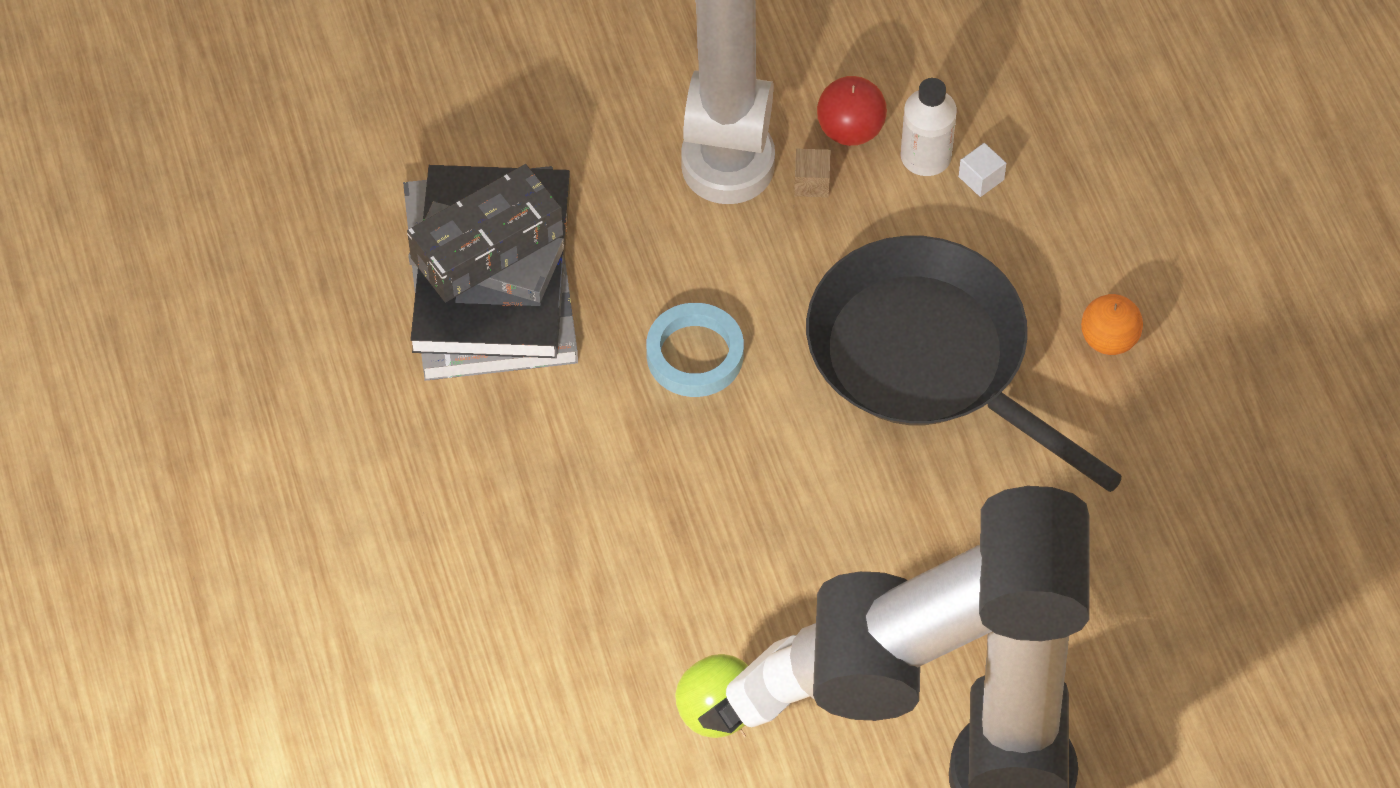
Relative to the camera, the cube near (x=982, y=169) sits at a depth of 3.82 m.
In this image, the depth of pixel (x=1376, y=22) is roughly 3.97 m.
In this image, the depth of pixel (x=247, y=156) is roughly 3.88 m.
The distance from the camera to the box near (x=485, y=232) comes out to 3.67 m.
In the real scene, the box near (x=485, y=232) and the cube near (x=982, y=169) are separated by 0.57 m, point to point.
